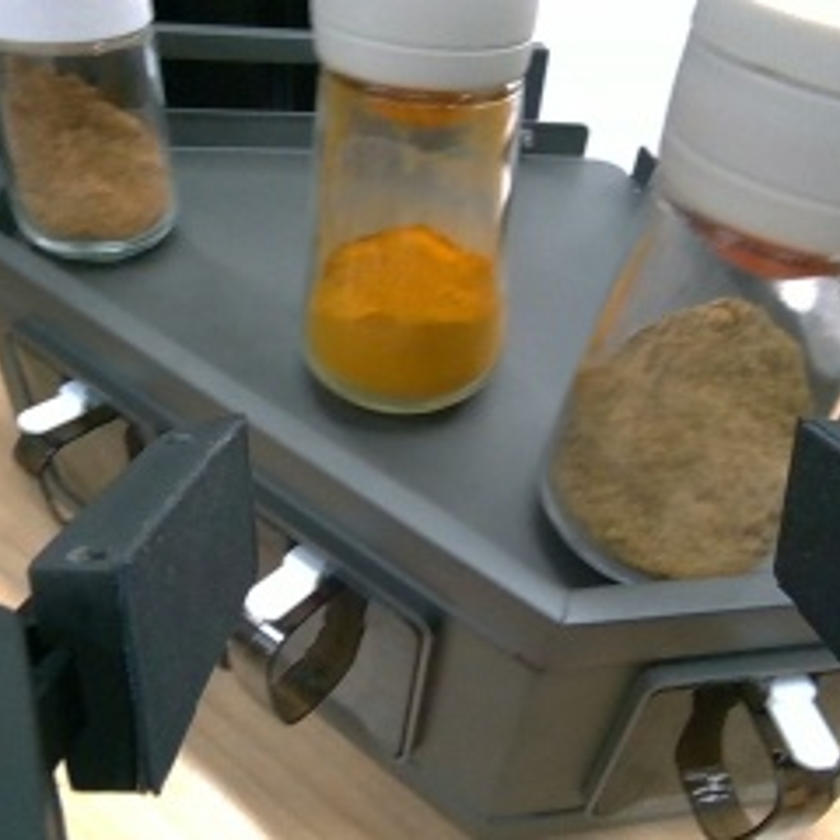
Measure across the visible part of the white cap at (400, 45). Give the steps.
Physical span: about 4.9 cm
Opposite edges: (316, 45), (530, 45)
Span in the image = 530 - 316 = 214 px
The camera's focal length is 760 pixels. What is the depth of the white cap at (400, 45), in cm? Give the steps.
Depth = focal length * physical span / span in the image = 760 * 4.9 / 214 = 17.4 cm
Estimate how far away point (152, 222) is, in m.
0.281
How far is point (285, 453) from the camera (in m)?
0.195
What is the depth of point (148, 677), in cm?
7.1
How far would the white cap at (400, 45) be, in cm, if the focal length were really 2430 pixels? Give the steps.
Depth = focal length * physical span / span in the image = 2430 * 4.9 / 214 = 55.6 cm
